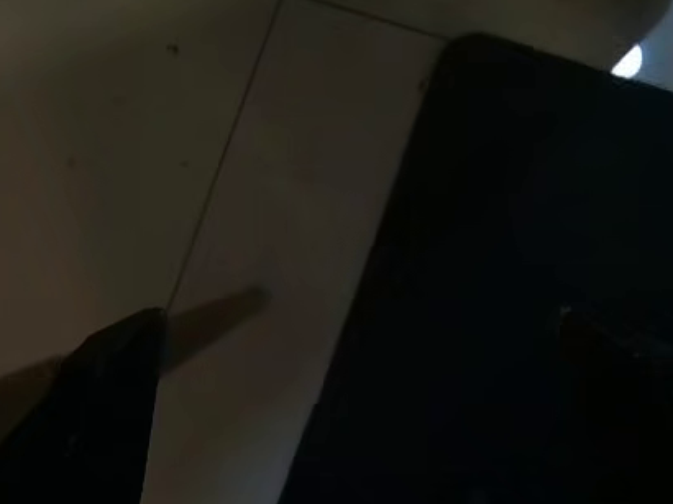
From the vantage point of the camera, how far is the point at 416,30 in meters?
0.718

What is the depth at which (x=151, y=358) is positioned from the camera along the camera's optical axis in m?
0.101

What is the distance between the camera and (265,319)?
2.249ft

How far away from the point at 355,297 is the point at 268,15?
0.330 meters

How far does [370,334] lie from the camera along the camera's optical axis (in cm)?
67.0

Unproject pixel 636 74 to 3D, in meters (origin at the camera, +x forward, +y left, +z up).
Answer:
(0.681, -0.305, 0.180)

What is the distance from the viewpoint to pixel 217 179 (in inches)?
28.30

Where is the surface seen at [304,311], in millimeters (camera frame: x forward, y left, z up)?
(682, 33, -61)

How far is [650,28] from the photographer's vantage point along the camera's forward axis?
2.247 feet

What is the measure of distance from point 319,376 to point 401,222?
0.587 feet

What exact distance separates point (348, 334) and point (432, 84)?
27.6cm

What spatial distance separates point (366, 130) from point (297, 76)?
0.099 meters

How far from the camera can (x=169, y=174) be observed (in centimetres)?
72.8

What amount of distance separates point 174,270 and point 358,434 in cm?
25.9

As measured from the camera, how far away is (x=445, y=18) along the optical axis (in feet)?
2.349

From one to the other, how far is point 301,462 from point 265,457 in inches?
1.47

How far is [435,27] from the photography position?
2.349ft

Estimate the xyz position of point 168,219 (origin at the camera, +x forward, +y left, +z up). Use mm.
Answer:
(719, 183, 36)
